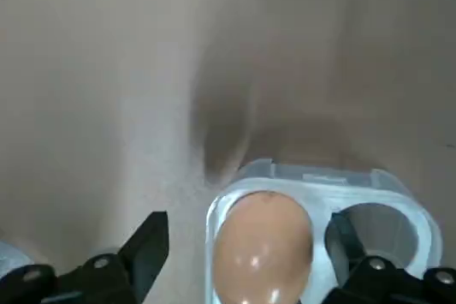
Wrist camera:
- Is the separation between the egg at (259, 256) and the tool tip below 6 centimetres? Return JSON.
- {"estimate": true}
